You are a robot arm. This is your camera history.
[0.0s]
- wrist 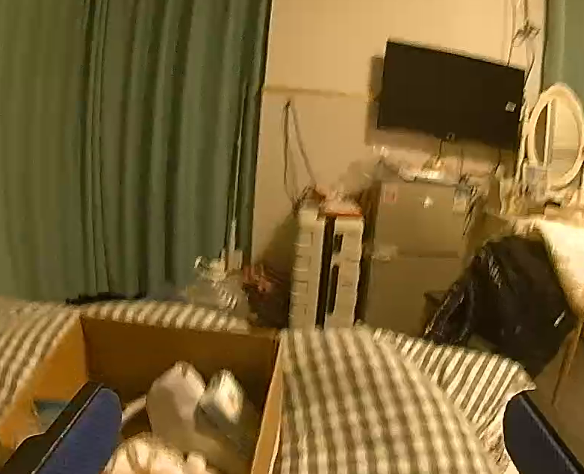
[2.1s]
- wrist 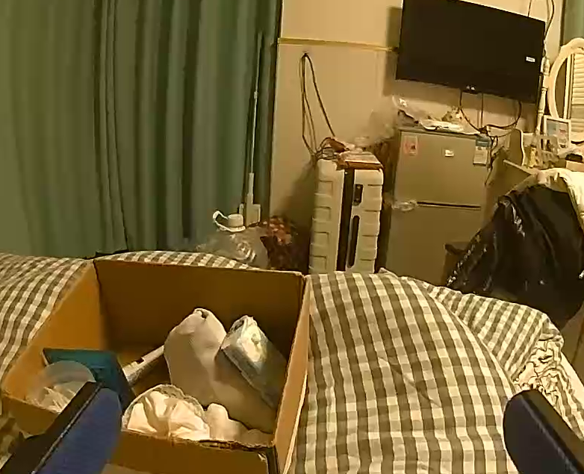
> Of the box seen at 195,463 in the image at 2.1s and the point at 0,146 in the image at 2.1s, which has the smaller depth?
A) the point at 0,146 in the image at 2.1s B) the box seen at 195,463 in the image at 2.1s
B
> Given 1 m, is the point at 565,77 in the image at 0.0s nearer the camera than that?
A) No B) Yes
A
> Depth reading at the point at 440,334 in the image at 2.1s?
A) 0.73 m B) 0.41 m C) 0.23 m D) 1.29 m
B
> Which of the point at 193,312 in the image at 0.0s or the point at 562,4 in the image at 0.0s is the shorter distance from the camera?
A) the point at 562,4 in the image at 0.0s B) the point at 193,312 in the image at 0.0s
B
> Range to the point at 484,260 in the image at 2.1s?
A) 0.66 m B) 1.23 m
B
